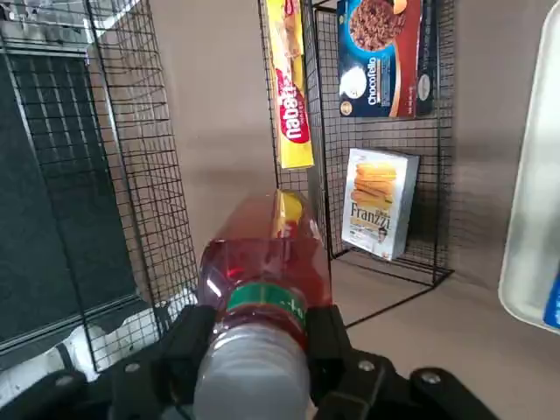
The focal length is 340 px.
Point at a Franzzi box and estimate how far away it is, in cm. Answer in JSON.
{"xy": [378, 204], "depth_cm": 50.0}
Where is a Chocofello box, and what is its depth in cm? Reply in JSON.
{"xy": [381, 57], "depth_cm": 43.1}
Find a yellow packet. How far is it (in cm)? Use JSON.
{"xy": [289, 87], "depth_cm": 35.4}
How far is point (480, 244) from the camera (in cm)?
45.6
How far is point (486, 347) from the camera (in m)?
0.484
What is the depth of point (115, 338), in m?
0.994
